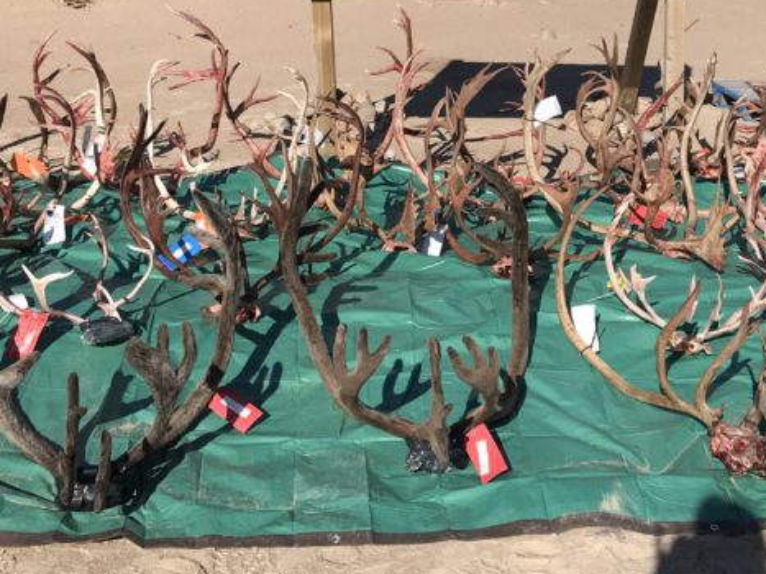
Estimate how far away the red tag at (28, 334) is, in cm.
358.0
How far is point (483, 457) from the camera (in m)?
3.299
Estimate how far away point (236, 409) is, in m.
3.508
